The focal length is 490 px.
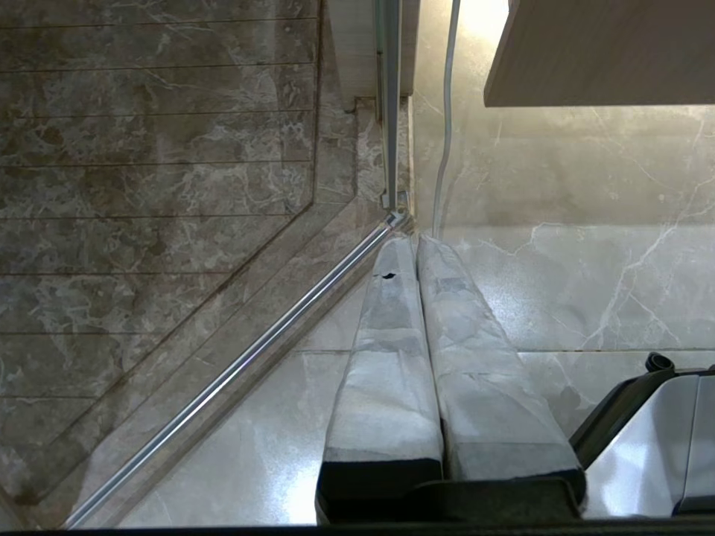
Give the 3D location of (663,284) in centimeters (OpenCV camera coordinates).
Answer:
(39.6, 2.2, 61.5)

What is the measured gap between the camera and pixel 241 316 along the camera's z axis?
23.80 inches

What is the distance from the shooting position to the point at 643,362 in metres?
0.562

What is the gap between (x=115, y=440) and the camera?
577mm

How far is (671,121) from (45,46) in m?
0.926

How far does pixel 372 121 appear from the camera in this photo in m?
0.664

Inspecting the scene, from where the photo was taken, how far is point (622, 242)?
2.075 feet

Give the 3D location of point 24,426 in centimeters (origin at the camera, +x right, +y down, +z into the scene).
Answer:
(-40.9, 19.6, 60.4)

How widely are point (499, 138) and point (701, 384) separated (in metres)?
0.426

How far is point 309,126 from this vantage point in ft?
2.258

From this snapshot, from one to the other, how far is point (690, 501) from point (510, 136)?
49.0 centimetres

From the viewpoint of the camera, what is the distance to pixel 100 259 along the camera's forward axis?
64.8 centimetres

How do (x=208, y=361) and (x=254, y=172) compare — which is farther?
(x=254, y=172)

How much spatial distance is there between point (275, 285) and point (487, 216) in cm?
29.5

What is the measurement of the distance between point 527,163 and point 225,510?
1.947ft

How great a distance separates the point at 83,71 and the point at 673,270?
877mm

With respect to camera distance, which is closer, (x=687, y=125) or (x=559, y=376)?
(x=559, y=376)

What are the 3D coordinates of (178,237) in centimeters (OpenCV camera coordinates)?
(-23.7, -4.0, 65.1)

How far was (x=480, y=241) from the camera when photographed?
0.645 m

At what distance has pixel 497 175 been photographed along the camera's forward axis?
2.191 ft

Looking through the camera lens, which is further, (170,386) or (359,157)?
(359,157)
